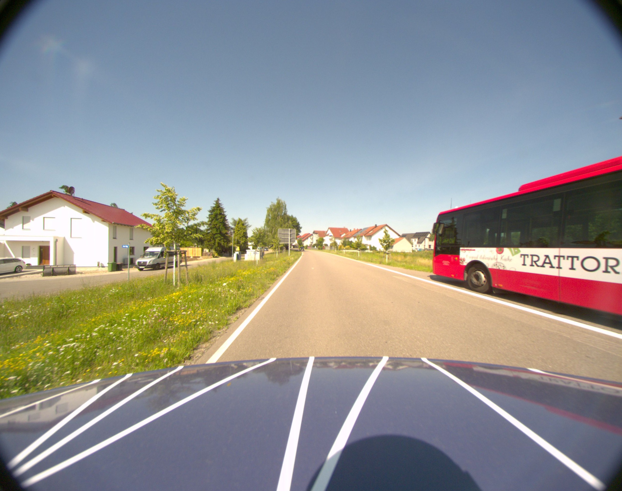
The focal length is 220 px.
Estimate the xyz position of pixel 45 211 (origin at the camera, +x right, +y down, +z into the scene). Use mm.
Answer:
(-28724, -3944, 23510)

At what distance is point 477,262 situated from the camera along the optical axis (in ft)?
22.8

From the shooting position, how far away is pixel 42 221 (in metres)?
23.5

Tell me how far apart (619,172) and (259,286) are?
9.62 meters

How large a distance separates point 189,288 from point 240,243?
208ft

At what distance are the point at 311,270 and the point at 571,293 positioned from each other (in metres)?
11.7

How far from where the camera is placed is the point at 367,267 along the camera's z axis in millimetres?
16786

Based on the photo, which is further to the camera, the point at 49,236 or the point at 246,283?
the point at 49,236

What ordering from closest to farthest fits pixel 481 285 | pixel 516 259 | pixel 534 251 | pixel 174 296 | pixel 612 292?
pixel 612 292, pixel 534 251, pixel 516 259, pixel 481 285, pixel 174 296

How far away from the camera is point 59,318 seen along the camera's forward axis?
20.1 ft

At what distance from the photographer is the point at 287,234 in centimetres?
3773

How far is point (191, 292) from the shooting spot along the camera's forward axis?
25.4 feet

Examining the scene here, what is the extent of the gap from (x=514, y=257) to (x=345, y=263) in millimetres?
14827

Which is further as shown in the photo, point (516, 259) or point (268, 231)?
point (268, 231)

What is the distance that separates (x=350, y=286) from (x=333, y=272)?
4673 millimetres

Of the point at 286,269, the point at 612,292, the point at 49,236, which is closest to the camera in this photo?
the point at 612,292

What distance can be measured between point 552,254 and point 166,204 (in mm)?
11517

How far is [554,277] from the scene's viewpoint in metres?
4.75

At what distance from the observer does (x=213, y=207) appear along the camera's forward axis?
50.4 meters

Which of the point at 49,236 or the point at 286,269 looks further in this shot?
the point at 49,236

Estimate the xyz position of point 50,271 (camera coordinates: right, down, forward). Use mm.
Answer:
(-22601, 2082, 18897)

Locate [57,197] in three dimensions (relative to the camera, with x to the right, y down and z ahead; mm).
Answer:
(-27382, -5400, 23446)

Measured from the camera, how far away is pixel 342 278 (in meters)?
11.1
